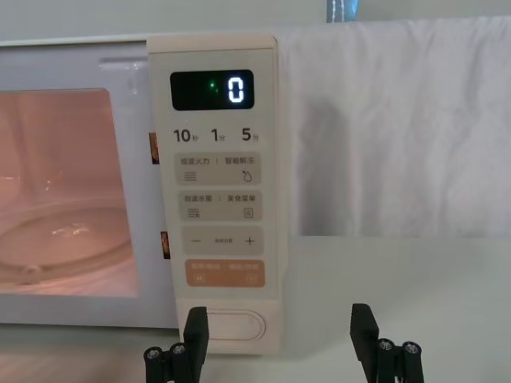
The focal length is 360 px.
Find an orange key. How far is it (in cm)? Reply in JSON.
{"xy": [225, 274], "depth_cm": 26.9}
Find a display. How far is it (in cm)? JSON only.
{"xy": [211, 90], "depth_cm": 22.9}
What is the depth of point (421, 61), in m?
0.515
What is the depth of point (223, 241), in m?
0.261
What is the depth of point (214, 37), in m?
0.224
